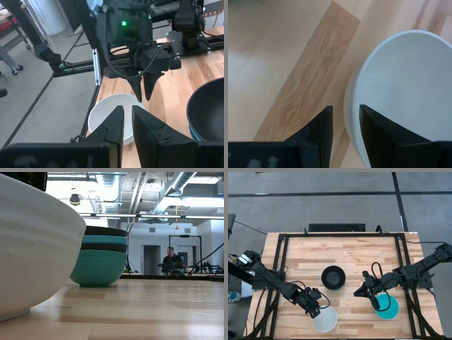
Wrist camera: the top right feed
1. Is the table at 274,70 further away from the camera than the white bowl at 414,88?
no
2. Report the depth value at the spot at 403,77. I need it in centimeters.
The depth is 19.7 cm.
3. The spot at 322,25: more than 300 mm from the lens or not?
no
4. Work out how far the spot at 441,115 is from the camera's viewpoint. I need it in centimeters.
About 18.6 cm.
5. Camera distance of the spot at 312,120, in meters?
About 0.079 m.
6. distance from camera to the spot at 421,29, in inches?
9.5 in.
